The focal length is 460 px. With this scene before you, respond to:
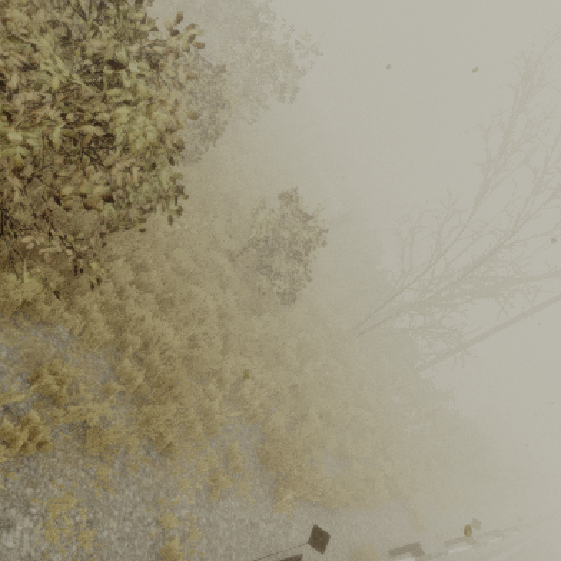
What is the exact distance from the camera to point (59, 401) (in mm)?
4906

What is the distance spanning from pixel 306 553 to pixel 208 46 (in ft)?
61.1

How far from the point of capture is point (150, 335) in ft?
22.2

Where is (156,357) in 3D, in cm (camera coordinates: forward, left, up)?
(662, 182, -110)

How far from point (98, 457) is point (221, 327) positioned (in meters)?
4.37

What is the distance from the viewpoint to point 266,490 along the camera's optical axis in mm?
7743

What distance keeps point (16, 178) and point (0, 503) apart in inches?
118

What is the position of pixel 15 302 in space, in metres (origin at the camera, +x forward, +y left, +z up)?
(4.92, 2.96, -0.24)

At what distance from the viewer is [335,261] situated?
21.4m

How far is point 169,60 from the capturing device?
4.71 m

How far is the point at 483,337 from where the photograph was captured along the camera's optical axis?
2188 centimetres

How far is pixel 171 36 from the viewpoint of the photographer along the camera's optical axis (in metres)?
4.68

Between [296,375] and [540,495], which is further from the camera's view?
[540,495]

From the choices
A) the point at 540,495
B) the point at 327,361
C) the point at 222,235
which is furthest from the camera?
the point at 540,495

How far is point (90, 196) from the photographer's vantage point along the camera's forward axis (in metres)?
4.52

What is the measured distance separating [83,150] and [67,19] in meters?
1.33

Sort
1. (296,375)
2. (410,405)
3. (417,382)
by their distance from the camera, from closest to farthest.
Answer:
(296,375) → (410,405) → (417,382)

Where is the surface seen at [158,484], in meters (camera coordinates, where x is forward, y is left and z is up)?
(5.71, 1.53, -2.52)

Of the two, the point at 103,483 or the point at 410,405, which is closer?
the point at 103,483

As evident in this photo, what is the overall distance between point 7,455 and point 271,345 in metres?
6.10

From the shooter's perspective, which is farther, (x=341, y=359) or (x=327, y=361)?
(x=341, y=359)

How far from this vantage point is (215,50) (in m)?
19.3
